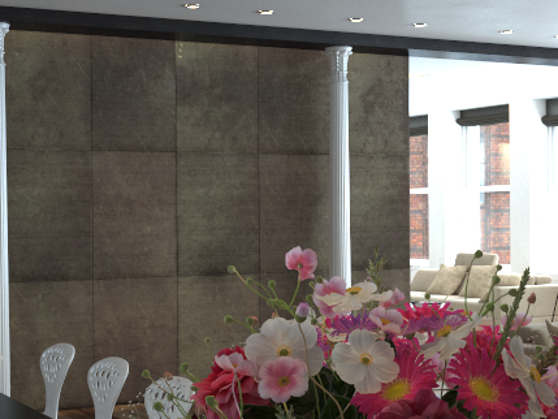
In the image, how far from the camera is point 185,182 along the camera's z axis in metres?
9.33

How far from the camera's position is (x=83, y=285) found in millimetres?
8908

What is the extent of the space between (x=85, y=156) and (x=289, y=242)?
1947 millimetres

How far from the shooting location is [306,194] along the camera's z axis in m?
9.89

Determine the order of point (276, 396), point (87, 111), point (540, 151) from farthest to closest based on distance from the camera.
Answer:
point (540, 151) → point (87, 111) → point (276, 396)

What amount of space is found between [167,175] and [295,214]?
1.23m

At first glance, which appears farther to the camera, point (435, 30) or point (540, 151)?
point (540, 151)

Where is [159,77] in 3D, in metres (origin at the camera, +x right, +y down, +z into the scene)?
(-0.96, -1.06, 9.23)

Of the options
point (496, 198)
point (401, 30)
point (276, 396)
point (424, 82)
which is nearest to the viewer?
point (276, 396)

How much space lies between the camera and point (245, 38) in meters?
9.17

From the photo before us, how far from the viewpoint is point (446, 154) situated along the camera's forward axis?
56.3ft

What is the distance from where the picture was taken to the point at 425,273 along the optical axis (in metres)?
16.1

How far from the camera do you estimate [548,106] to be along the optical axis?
1562 centimetres

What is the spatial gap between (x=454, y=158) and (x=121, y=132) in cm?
902

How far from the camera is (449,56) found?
10.4m

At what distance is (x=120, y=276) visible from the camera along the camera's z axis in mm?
9055

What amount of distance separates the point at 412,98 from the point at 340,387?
14465mm

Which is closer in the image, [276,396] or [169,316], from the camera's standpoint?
[276,396]

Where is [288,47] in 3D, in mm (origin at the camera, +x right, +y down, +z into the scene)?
(74, -1360, 9710)

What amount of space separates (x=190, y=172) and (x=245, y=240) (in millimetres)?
745

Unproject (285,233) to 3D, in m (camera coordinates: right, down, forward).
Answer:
(0.05, 0.20, 9.79)

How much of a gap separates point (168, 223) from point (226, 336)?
1.07 m
